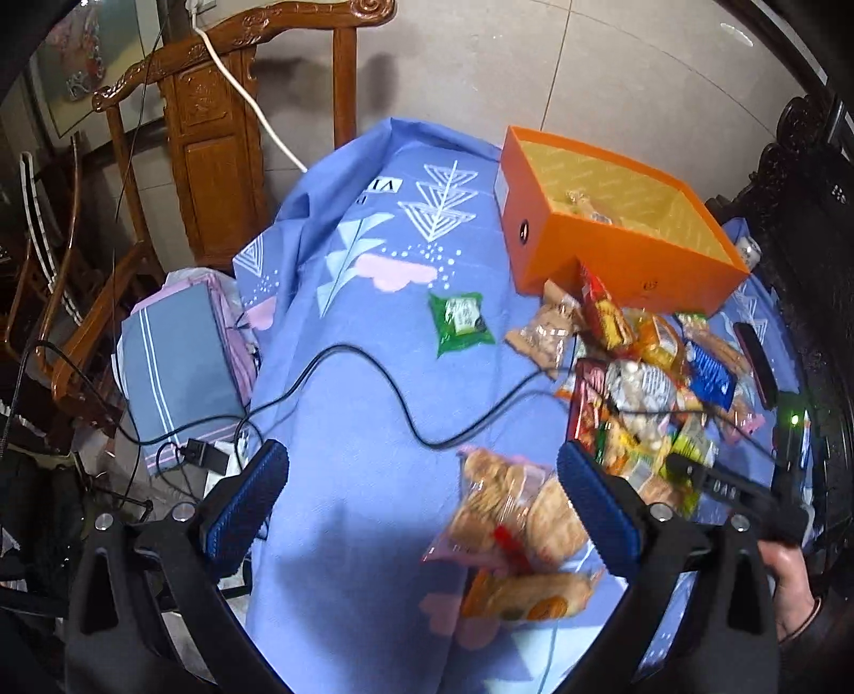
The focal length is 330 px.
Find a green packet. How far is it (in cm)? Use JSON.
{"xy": [461, 323], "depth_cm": 29.4}
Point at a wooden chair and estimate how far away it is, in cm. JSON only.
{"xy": [213, 134], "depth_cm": 38.5}
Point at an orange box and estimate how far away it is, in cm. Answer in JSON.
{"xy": [613, 241], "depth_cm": 26.4}
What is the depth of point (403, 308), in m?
0.331
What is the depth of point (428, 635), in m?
0.182
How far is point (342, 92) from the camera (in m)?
0.338
